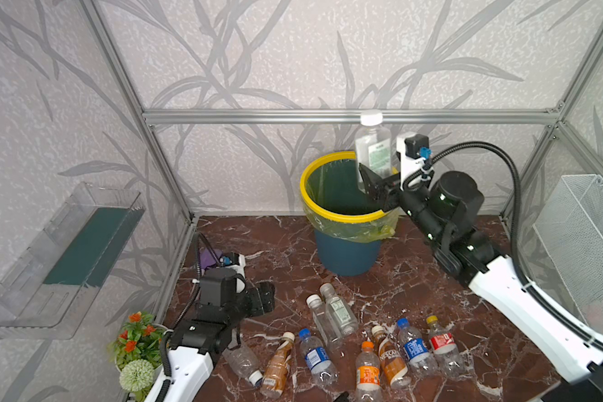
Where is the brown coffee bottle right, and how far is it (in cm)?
(390, 355), 84.0 cm
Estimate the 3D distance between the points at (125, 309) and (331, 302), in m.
0.57
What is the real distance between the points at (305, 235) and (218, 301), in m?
0.61
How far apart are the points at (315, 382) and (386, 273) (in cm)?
40.6
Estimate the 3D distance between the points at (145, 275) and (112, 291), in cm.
15.4
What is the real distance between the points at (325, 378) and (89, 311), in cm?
51.3
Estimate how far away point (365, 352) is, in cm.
87.3
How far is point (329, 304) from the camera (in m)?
0.94
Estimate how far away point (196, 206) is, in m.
1.25
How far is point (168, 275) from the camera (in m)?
1.13
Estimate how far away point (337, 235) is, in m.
0.88
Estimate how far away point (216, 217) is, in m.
1.25
